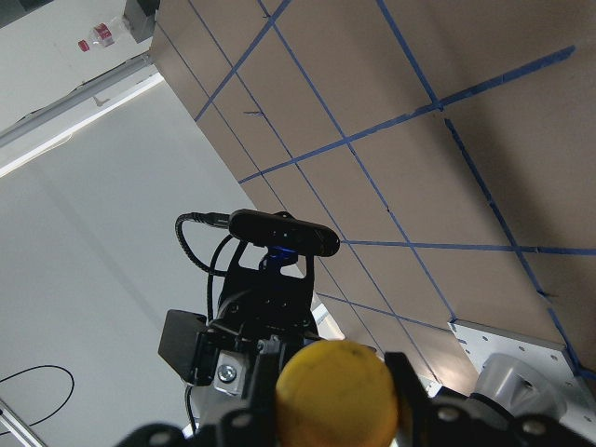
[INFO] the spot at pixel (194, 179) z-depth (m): 1.85
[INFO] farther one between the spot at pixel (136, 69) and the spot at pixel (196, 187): spot at pixel (196, 187)
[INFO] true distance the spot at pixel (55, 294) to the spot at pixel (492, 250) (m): 1.65
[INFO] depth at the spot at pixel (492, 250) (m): 0.67
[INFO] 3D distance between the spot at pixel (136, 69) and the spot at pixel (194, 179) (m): 0.48
